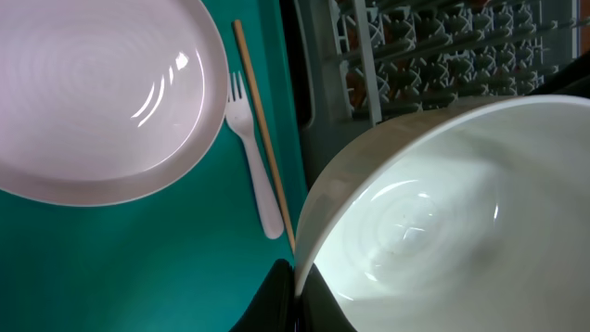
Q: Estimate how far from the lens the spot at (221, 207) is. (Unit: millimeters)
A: 274 millimeters
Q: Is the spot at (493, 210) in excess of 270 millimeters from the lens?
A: no
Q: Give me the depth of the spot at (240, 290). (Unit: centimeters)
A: 29.1 centimeters
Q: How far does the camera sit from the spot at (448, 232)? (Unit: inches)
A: 5.1 inches
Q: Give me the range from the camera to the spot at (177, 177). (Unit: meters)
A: 0.233 meters
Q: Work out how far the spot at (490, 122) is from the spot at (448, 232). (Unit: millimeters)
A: 49 millimeters
